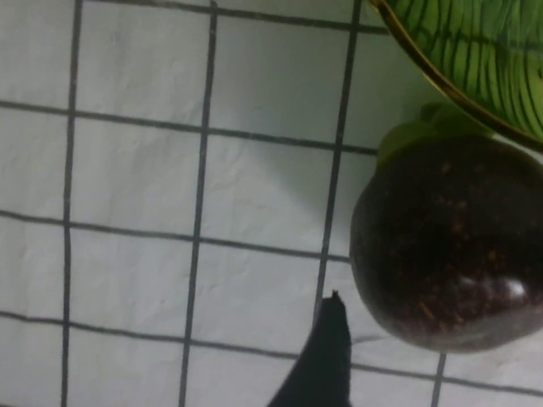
Operator: What distance is the surface at (537,207) from the camera at? Reply in plain English.
Robot: The depth of the surface at (537,207) is 12.6 cm.
Operator: Is the camera more than 8 cm away from the surface at (229,253)?
Robot: Yep.
Operator: Can you tell how far the surface at (87,42) is from the camera? Reply in plain English.
Robot: The depth at the surface at (87,42) is 18.8 cm.
